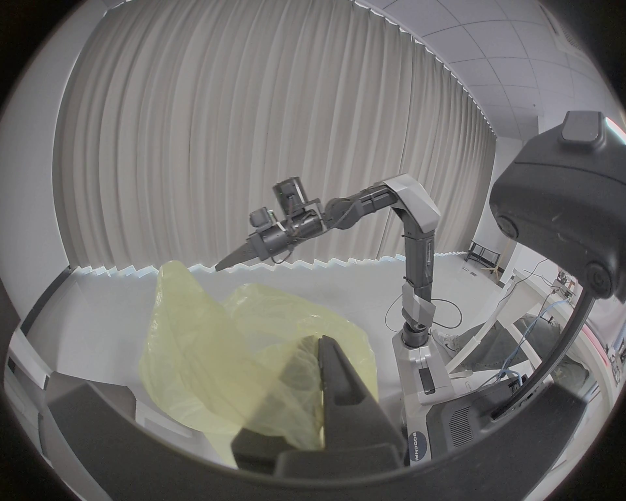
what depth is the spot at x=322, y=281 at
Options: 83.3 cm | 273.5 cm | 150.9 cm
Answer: 150.9 cm
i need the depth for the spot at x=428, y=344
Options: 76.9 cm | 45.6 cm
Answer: 45.6 cm
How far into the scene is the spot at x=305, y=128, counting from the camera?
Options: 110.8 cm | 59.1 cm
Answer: 110.8 cm
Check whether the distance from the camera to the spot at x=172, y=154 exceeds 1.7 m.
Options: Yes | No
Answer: No
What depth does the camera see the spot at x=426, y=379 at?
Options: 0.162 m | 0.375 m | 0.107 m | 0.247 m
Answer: 0.375 m
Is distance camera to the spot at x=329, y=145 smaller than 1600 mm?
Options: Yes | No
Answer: Yes
